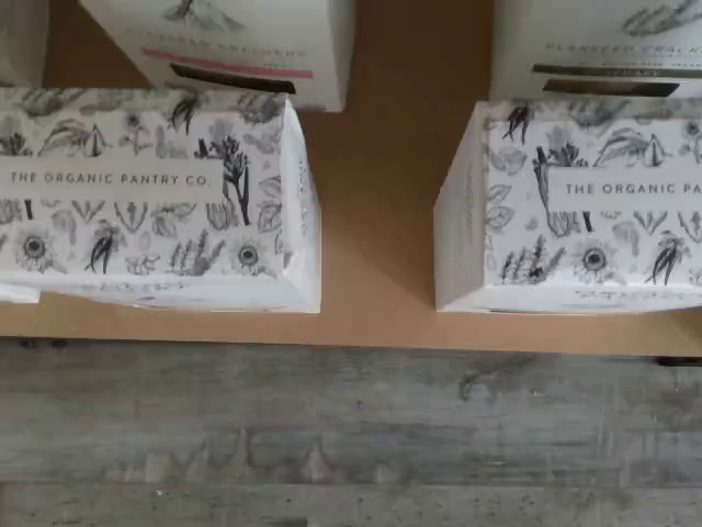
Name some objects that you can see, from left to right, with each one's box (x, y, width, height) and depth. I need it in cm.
- white patterned box: [0, 89, 320, 224], 21.9 cm
- white patterned box: [81, 0, 274, 112], 32.4 cm
- white patterned box: [434, 99, 268, 214], 21.8 cm
- white patterned box: [490, 0, 212, 101], 33.1 cm

